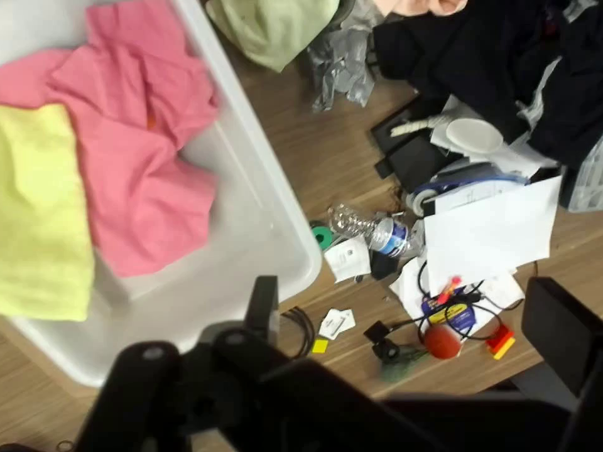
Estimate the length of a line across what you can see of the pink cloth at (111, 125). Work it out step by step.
Real size ≈ 21.0 cm
Endpoints: (66, 49), (187, 253)
Size in the image = sqrt((187 - 66)^2 + (253 - 49)^2) = 237 px
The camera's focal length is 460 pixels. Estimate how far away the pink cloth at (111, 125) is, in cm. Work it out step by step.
Distance from the camera = focal length * real size / size in the image = 460 * 21.0 / 237 = 40.8 cm
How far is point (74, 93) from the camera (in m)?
0.405
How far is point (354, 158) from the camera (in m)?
0.816
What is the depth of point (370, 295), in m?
0.960
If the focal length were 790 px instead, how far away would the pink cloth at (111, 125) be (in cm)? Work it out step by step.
Distance from the camera = focal length * real size / size in the image = 790 * 21.0 / 237 = 70.0 cm
